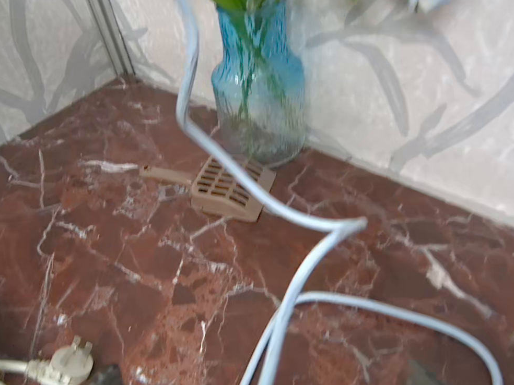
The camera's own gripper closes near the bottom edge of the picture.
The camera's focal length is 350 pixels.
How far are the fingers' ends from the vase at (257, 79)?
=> 14.9 inches.
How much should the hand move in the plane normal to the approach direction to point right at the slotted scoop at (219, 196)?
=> Left by 2.2 inches and down by 5.0 inches.
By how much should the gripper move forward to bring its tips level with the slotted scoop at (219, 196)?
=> 12.6 inches.
